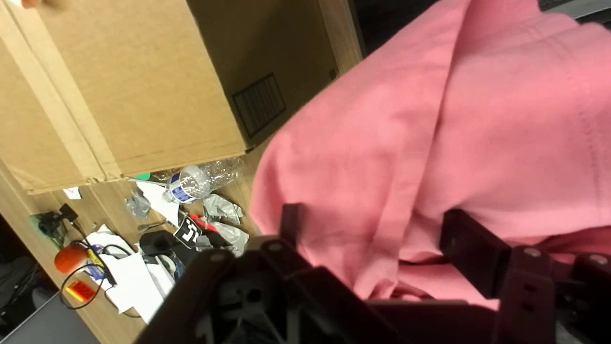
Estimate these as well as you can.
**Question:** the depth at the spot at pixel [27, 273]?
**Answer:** ~103.6 inches

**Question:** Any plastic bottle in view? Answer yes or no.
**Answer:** yes

